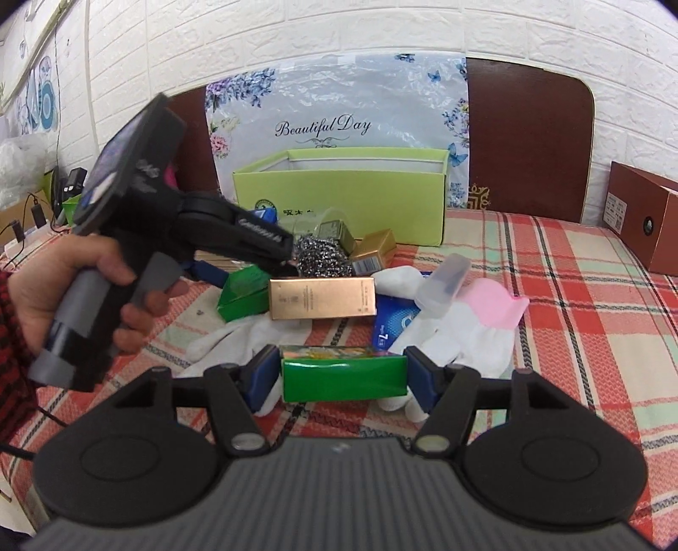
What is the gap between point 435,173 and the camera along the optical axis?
12.16 inches

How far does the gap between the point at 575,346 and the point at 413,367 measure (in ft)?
0.64

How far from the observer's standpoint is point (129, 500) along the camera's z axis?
33 mm

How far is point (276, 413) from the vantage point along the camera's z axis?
7.43 inches

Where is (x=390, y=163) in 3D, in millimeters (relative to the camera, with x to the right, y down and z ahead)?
(78, -179, 468)

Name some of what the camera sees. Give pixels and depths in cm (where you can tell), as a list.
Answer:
- brown box (644, 221)
- clear plastic case (444, 285)
- pink cloth (491, 304): 24.4 cm
- copper box (322, 299): 23.3 cm
- blue packet (391, 323): 23.0 cm
- plaid cloth (571, 317): 23.5 cm

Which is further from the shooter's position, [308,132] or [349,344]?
[308,132]

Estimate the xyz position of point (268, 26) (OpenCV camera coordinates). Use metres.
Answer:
(-0.133, -0.458, 0.426)

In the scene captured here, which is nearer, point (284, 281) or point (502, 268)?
point (284, 281)

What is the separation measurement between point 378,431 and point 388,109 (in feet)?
1.46

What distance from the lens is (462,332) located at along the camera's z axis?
210mm

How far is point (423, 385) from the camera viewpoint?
10.2 centimetres

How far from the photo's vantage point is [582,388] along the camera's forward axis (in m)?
0.17

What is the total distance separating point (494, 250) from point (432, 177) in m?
0.12

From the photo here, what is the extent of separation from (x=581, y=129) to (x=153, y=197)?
1.778 ft

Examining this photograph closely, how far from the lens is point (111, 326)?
139 millimetres

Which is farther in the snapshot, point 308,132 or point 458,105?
point 308,132

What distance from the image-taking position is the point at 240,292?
27.4 centimetres
